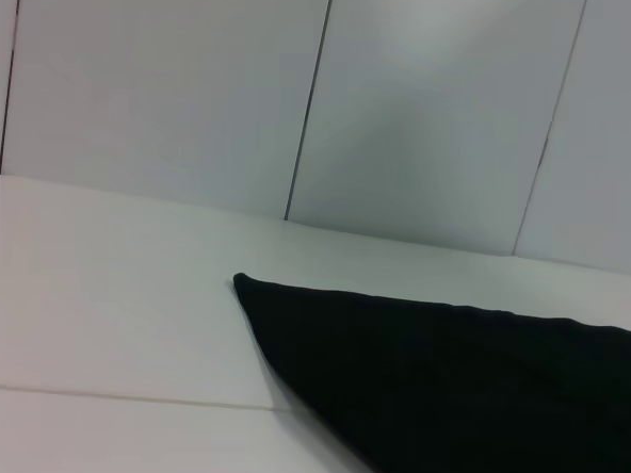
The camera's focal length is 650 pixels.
1. How far back from the lens is the pale panelled wall near (420, 113)?
[1] 38.1 inches
[2] 23.6 inches
1
2. Need depth of the point at (259, 204) from the camera.
[1] 37.6 inches
[2] 67.8 inches
1
3. Give the depth of the point at (569, 421) relative to the camera.
[1] 18.2 inches
[2] 38.6 inches
1
4. What is the true 3D distance from the point at (259, 204) to the pale panelled wall near (420, 113)?
[1] 2.8 inches
[2] 1.4 inches
[3] 10.8 inches
[4] 5.5 inches
3
